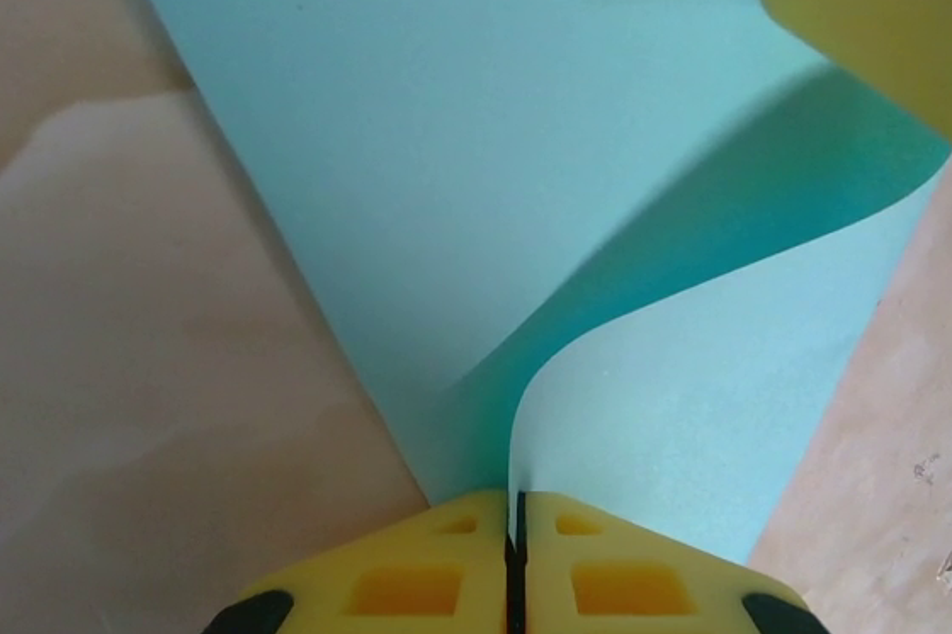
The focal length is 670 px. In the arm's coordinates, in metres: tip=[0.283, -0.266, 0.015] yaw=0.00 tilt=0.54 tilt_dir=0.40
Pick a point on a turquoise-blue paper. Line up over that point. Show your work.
Turquoise-blue paper: pixel (541, 150)
Spot straight below the gripper: (512, 516)
Error right in the image ≈ 0.002 m
Error up in the image ≈ 0.052 m
Image right, in the arm's axes = (cos(yaw), sin(yaw)) = (cos(0.00), sin(0.00)) = (1.000, 0.000)
Image up, in the arm's axes = (-sin(yaw), cos(yaw)) = (0.000, 1.000)
Move = error right * image right + error up * image up = 0.002 * (1.000, 0.000) + 0.052 * (0.000, 1.000) = (0.002, 0.052) m
Goal = tip + move = (0.283, -0.266) + (0.002, 0.052) = (0.285, -0.214) m
Distance to move = sqrt(0.002^2 + 0.052^2) = 0.052 m
Lined up already (within 0.02 m)? 0.052 >= 0.02, so no
